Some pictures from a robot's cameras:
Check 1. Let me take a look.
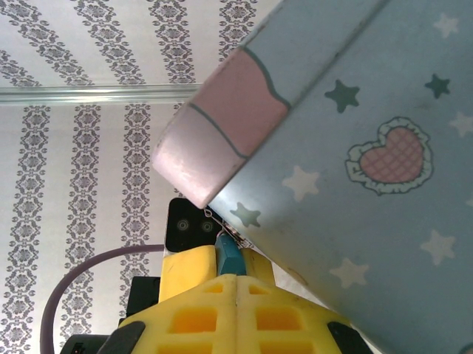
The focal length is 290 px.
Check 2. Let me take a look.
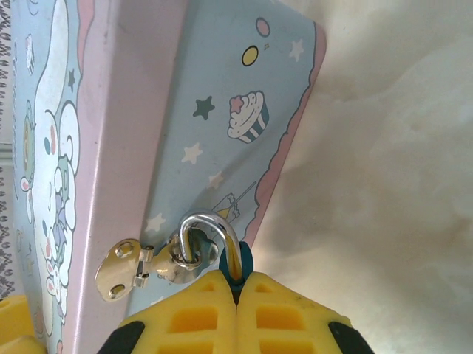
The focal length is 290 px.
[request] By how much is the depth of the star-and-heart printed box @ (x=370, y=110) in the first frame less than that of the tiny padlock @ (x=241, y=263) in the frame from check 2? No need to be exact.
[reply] 3 cm.
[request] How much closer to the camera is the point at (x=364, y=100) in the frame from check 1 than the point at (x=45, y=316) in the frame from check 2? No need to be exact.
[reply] 6 cm.
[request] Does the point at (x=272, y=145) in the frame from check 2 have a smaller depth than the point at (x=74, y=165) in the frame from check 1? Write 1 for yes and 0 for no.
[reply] 1
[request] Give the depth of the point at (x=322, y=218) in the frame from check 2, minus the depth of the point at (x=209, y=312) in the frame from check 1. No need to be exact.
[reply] 4 cm.
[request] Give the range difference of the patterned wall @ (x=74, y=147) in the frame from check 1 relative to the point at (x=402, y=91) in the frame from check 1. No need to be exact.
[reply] 71 cm.
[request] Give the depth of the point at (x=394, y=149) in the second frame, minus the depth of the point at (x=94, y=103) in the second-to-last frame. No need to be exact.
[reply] -71 cm.
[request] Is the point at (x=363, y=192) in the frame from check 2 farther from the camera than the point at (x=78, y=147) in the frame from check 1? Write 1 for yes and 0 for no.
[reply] 0
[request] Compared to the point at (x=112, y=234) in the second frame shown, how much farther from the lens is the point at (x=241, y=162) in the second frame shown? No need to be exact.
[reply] 2 cm.
